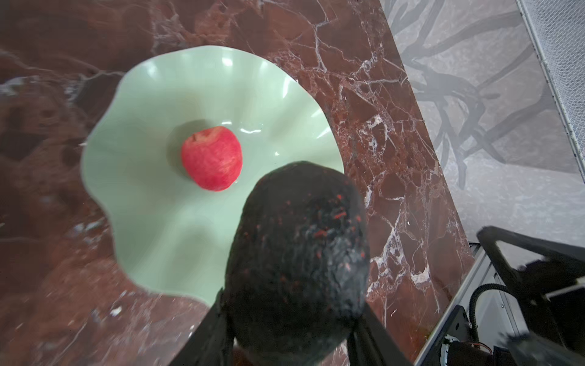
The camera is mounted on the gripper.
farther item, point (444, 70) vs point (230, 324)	Point (444, 70)
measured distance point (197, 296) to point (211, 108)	165 mm
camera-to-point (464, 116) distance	497 mm
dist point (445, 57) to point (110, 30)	643 mm
